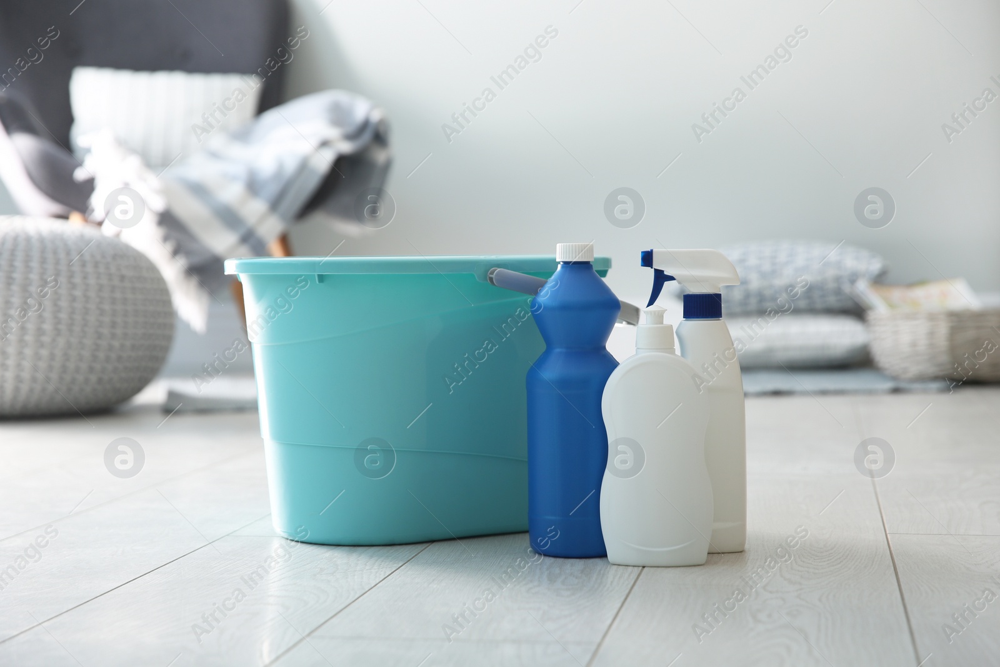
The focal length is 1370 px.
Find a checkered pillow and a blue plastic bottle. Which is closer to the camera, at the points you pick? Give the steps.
Checkered pillow: pixel (797, 275), depth ≈ 292.7 cm
Blue plastic bottle: pixel (569, 405), depth ≈ 124.7 cm
Comparison: 124.7 < 292.7
Answer: blue plastic bottle
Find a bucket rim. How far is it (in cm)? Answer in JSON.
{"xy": [399, 264], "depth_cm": 128.1}
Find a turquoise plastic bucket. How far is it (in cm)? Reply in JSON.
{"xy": [391, 394], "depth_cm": 130.3}
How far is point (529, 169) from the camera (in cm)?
338.3
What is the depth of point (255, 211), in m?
2.563
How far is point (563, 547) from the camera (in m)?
1.266
